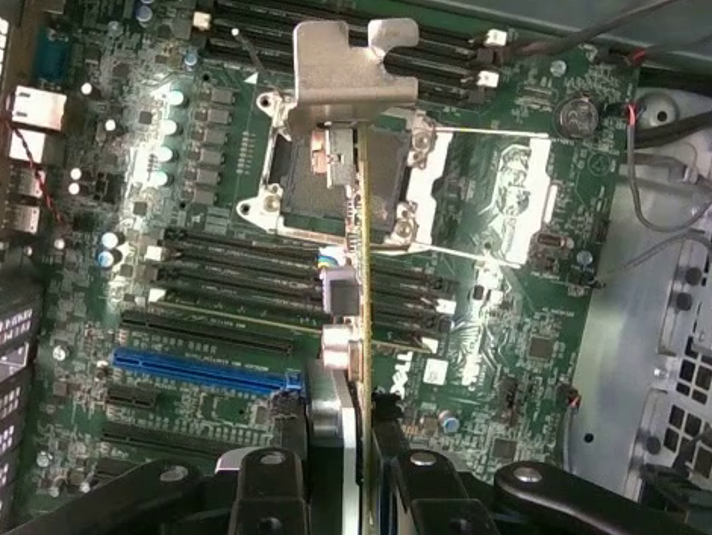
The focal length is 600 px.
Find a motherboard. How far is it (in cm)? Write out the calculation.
Position in the image: (179, 261)
Endpoints: (7, 223), (583, 322)
Size in pixels = sqrt((583 - 7)^2 + (322 - 223)^2) = 584 px
Physical size ≈ 30.2 cm
Depth = focal length * physical size / size in pixels = 600 * 30.2 / 584 = 31.0 cm
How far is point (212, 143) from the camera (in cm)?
30.5
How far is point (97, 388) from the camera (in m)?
0.32
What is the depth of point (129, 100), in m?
0.30
